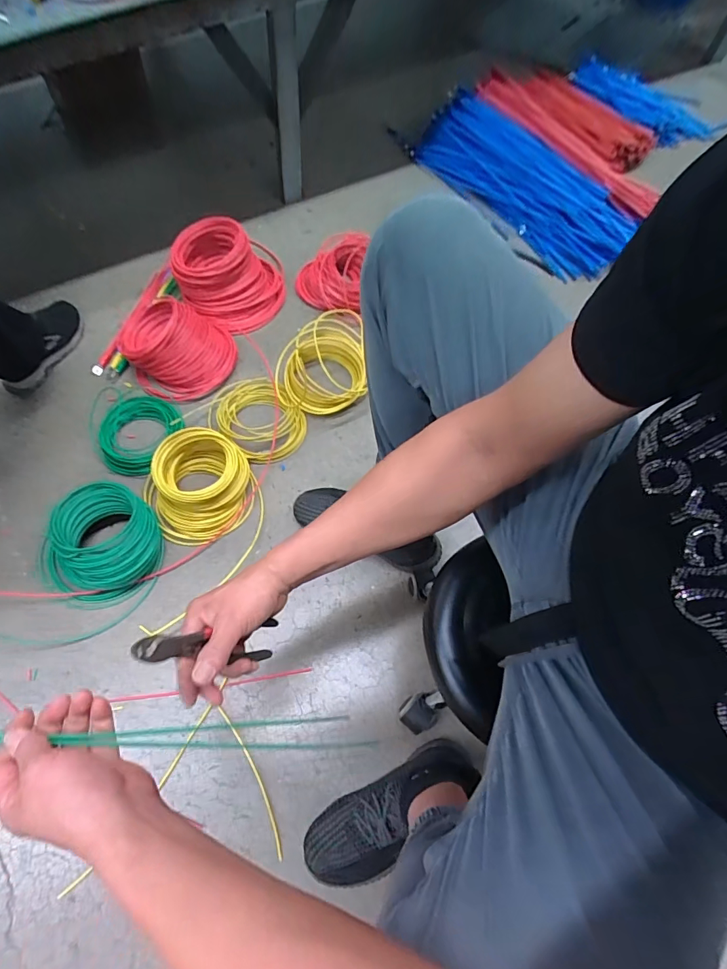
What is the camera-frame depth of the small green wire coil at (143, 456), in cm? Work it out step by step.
Edge pixels: (162, 398), (108, 468)
Real span across the line of sight ≈ 18.8 cm
Span in pixels = √((162 - 108)² + (468 - 398)²) = 88 px
Focal length ≈ 450 px
Depth = focal length · real span / span in pixels = 450 · 18.8 / 88 = 96.1 cm
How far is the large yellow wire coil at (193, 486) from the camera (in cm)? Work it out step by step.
Edge pixels: (196, 426), (196, 545)
Real span across the line of sight ≈ 23.1 cm
Span in pixels = 545 - 426 = 119 px
Depth = focal length · real span / span in pixels = 450 · 23.1 / 119 = 87.4 cm
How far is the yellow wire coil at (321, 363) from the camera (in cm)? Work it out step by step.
Edge pixels: (326, 311), (325, 416)
Real span across the line of sight ≈ 22.2 cm
Span in pixels = √((326 - 325)² + (416 - 311)²) = 105 px
Depth = focal length · real span / span in pixels = 450 · 22.2 / 105 = 95.1 cm
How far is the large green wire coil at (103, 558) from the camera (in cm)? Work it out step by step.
Edge pixels: (41, 548), (165, 547)
Real span across the line of sight ≈ 23.1 cm
Span in pixels = √((165 - 41)² + (548 - 547)²) = 124 px
Depth = focal length · real span / span in pixels = 450 · 23.1 / 124 = 83.8 cm
